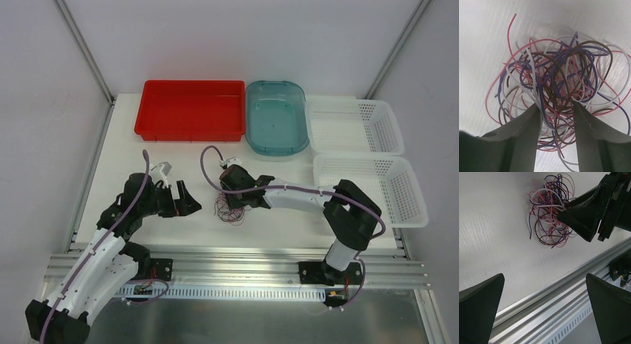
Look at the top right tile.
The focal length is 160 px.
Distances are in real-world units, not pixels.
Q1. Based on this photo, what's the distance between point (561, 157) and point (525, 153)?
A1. 0.135 metres

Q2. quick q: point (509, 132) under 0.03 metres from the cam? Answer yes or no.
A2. no

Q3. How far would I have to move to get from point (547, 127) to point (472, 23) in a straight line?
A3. 0.136 metres

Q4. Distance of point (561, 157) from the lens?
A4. 0.200 metres

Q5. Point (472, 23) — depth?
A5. 0.174 metres

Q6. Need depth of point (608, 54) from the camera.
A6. 0.159 metres

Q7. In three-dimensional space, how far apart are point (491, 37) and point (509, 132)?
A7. 0.126 metres

